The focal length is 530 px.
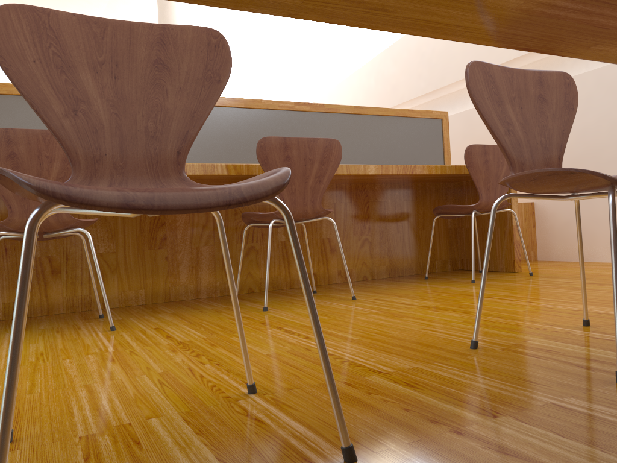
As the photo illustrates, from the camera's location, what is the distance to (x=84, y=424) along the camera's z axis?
2.94 ft

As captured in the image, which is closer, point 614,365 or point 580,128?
point 614,365

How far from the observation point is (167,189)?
64 cm

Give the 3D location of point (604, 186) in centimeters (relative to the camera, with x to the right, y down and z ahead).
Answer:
(62, -9, 111)

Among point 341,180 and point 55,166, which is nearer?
point 55,166

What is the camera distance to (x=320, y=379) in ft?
3.55

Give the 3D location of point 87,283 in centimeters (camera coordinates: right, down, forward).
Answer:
(-100, 24, 242)

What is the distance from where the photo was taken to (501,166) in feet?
8.97

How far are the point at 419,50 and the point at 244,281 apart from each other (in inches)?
122

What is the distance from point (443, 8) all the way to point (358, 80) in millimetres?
5282

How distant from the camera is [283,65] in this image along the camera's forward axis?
7677mm

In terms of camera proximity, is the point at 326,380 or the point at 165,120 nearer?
the point at 326,380

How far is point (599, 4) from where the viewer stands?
657 millimetres

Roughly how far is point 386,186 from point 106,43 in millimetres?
2402

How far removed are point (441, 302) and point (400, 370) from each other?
986 millimetres

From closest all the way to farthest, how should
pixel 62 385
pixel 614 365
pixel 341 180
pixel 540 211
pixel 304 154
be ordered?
pixel 614 365 < pixel 62 385 < pixel 304 154 < pixel 341 180 < pixel 540 211

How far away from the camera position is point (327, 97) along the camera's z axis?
6346 mm

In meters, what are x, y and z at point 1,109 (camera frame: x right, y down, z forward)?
(-1.33, -0.53, 2.32)

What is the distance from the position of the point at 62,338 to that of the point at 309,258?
117cm

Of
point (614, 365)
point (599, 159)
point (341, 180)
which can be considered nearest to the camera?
point (614, 365)

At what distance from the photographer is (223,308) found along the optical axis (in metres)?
2.22

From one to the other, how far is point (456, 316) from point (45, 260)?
1.75 m

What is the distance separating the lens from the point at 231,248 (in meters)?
2.73
